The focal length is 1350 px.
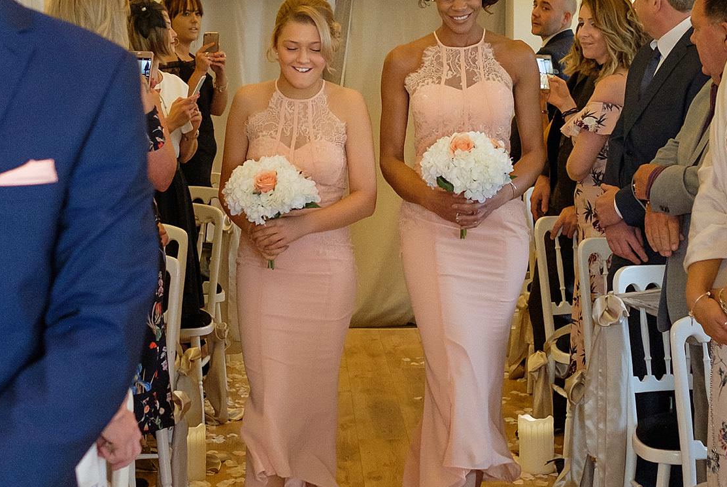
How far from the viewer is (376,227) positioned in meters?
9.83

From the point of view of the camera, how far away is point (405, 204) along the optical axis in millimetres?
4598

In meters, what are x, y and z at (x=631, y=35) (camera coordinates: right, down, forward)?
(1.03, -0.80, 5.15)

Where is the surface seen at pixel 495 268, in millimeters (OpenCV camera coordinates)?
(431, 83, 4413)

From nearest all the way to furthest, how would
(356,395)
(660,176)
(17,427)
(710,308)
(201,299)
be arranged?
(17,427) → (710,308) → (660,176) → (201,299) → (356,395)

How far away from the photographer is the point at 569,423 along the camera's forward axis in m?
5.33

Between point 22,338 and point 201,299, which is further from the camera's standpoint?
point 201,299

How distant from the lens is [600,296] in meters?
4.31

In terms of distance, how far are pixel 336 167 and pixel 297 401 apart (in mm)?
766

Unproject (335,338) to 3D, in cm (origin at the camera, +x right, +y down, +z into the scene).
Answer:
(-9, 31, 441)

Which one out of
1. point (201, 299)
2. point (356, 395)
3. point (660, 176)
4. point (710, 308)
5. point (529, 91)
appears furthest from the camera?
point (356, 395)

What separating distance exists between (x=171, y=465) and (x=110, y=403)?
9.39 feet

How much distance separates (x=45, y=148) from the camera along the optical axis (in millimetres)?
1787

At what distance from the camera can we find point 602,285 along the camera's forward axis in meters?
4.74

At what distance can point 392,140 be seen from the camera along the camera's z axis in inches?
185

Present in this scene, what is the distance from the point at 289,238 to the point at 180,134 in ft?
5.13

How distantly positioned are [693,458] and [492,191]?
1.17m

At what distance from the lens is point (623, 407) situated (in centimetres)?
424

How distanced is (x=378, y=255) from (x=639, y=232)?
5511mm

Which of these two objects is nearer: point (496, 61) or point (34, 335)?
point (34, 335)

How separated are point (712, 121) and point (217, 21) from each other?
6.41m

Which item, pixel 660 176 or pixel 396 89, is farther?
pixel 396 89

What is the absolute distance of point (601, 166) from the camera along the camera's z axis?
5.12 meters
